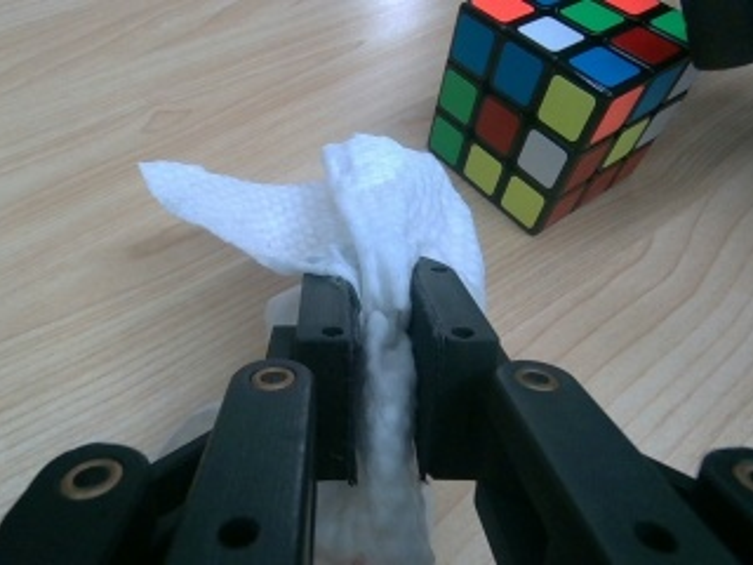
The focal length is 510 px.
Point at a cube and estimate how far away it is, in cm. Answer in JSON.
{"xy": [568, 76], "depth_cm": 13.5}
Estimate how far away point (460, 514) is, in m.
0.124
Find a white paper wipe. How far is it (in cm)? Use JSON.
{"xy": [349, 227], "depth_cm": 10.0}
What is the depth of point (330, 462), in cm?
7.9
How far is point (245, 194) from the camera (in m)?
0.121
